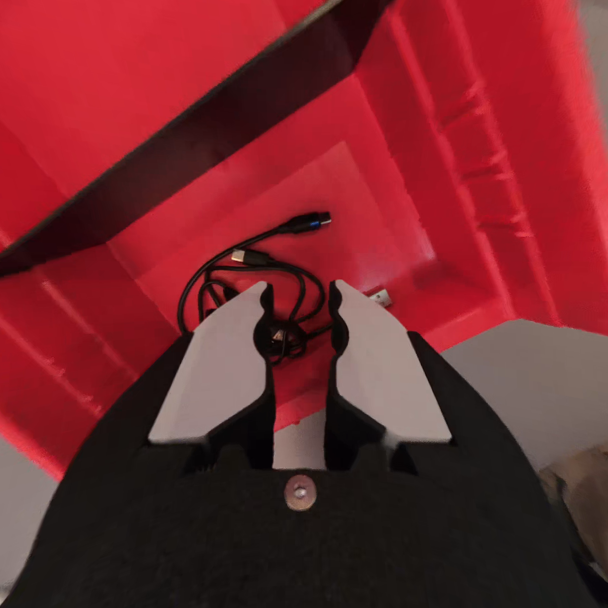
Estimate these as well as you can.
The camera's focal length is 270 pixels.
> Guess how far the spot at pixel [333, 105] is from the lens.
15.3 centimetres.
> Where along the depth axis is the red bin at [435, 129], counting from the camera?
11.4 centimetres.
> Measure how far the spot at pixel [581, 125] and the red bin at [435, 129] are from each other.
5.6 centimetres.
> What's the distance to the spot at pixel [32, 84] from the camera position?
15.1 centimetres.
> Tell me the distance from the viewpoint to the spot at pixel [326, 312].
19.3 centimetres.
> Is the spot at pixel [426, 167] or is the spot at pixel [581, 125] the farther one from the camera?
The spot at pixel [426, 167].
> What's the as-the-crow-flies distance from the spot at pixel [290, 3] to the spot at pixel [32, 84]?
14.8 centimetres.
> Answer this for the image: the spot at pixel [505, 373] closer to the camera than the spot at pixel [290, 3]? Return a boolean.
False
